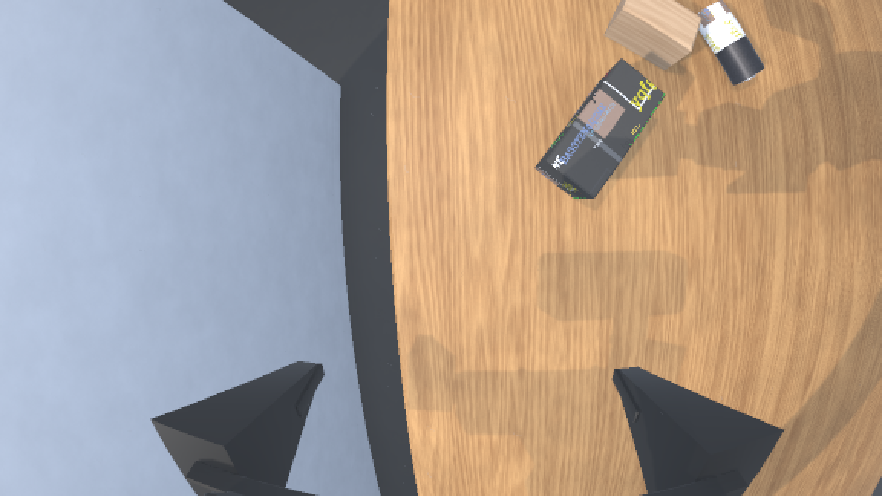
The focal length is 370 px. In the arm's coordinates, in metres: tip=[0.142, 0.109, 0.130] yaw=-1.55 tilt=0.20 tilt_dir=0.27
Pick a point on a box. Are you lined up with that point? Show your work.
Box: pixel (601, 132)
Where the gripper would land: (478, 291)
Gap right in the picture ≈ 0.054 m
Gap up in the picture ≈ 0.083 m
Picture right, in the arm's axes = (cos(yaw), sin(yaw)) = (cos(-1.55), sin(-1.55)) = (0.021, -1.000)
Picture up, in the arm's axes = (-sin(yaw), cos(yaw)) = (1.000, 0.021)
Move = gap right · picture right + gap up · picture up = 0.054 · (0.021, -1.000) + 0.083 · (1.000, 0.021) = (0.084, -0.052) m
New position = tip + move = (0.142, 0.109) + (0.084, -0.052) = (0.226, 0.057) m
Distance to move = √(0.084² + (-0.052)²) = 0.099 m
Lined up (within 0.02 m)? 0.099 ≥ 0.02, so no
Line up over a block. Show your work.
Block: pixel (653, 25)
Where the gripper would land: (478, 291)
Gap right in the picture ≈ 0.087 m
Gap up in the picture ≈ 0.144 m
Picture right, in the arm's axes = (cos(yaw), sin(yaw)) = (cos(-1.55), sin(-1.55)) = (0.021, -1.000)
Picture up, in the arm's axes = (-sin(yaw), cos(yaw)) = (1.000, 0.021)
Move = gap right · picture right + gap up · picture up = 0.087 · (0.021, -1.000) + 0.144 · (1.000, 0.021) = (0.146, -0.084) m
New position = tip + move = (0.142, 0.109) + (0.146, -0.084) = (0.288, 0.025) m
Distance to move = √(0.146² + (-0.084)²) = 0.168 m
Lined up before moving (within 0.02 m)? 0.168 ≥ 0.02, so no
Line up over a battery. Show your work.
Battery: pixel (729, 43)
Where the gripper would land: (478, 291)
Gap right in the picture ≈ 0.148 m
Gap up in the picture ≈ 0.151 m
Picture right, in the arm's axes = (cos(yaw), sin(yaw)) = (cos(-1.55), sin(-1.55)) = (0.021, -1.000)
Picture up, in the arm's axes = (-sin(yaw), cos(yaw)) = (1.000, 0.021)
Move = gap right · picture right + gap up · picture up = 0.148 · (0.021, -1.000) + 0.151 · (1.000, 0.021) = (0.154, -0.145) m
New position = tip + move = (0.142, 0.109) + (0.154, -0.145) = (0.296, -0.036) m
Distance to move = √(0.154² + (-0.145)²) = 0.212 m
Lined up before moving (within 0.02 m)? 0.212 ≥ 0.02, so no
